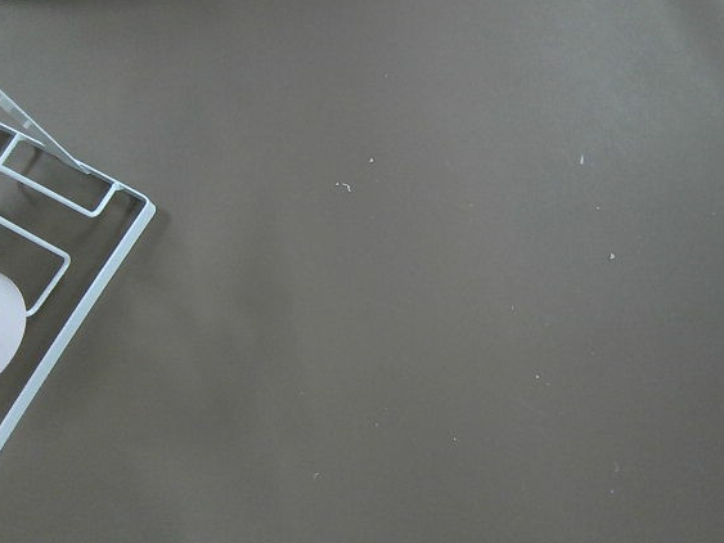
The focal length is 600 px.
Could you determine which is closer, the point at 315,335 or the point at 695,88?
the point at 315,335

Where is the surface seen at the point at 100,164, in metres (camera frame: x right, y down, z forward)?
(-0.177, -0.073, 0.411)

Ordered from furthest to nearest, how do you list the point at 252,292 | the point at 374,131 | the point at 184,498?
the point at 374,131
the point at 252,292
the point at 184,498

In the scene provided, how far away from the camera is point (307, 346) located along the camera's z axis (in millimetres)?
379

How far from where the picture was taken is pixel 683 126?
0.42 meters

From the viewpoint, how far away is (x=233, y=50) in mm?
435

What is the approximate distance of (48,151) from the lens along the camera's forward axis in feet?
1.35

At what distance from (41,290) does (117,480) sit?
0.13m

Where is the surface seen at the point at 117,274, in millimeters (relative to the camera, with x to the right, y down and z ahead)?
(-158, 2, 391)

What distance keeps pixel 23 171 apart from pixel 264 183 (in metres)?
0.16

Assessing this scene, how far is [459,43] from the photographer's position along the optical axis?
1.434 feet

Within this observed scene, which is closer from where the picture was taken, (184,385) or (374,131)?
(184,385)

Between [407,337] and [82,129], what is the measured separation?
10.44 inches

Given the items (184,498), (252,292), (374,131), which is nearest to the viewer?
(184,498)

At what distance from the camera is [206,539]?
1.147 feet

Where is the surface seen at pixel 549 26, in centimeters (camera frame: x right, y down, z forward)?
(14.0, -18.3, 44.1)

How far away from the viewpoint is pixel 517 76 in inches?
16.93

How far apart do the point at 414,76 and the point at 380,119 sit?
0.140 ft

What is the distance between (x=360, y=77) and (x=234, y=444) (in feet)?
0.86

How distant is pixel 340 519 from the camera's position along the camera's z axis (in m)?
0.35

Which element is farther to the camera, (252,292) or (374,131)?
(374,131)

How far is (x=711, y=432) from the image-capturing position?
36.5cm

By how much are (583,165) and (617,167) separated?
0.02 metres
